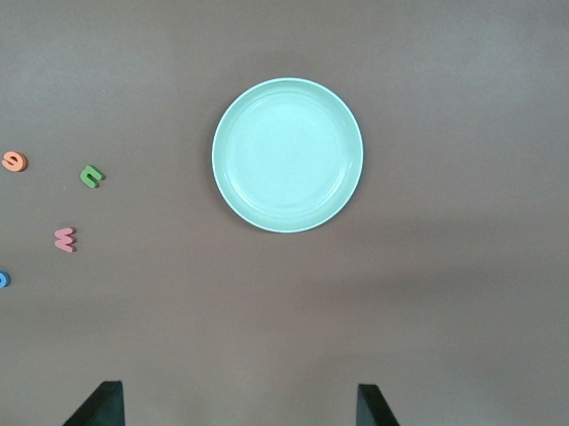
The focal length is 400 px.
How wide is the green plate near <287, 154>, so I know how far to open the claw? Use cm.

20.0 cm

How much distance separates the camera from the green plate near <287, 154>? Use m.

0.538 m

